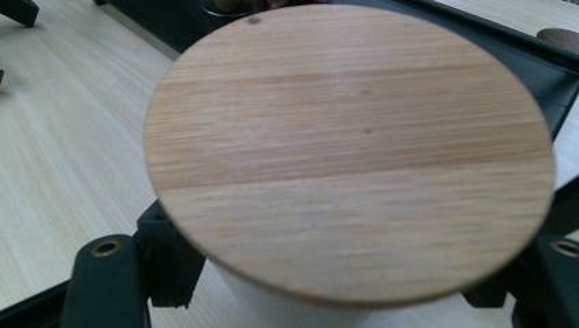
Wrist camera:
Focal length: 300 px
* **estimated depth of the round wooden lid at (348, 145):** 45 millimeters.
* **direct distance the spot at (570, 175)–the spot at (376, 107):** 206 millimeters.
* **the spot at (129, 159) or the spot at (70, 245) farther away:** The spot at (129, 159).
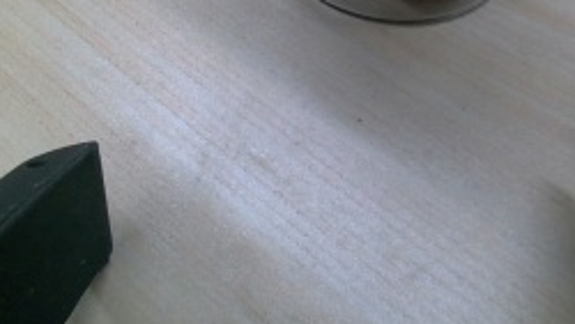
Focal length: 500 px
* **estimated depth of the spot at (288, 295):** 95 millimeters.
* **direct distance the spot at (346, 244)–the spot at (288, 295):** 15 millimeters.
